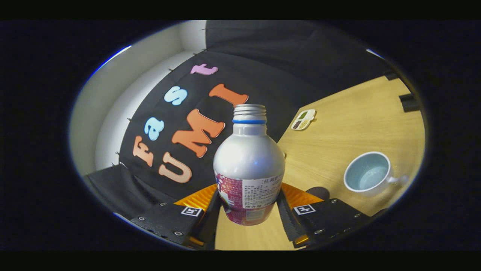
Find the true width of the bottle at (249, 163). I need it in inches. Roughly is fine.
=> 2 inches
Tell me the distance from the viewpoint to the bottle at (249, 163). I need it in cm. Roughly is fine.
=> 9 centimeters
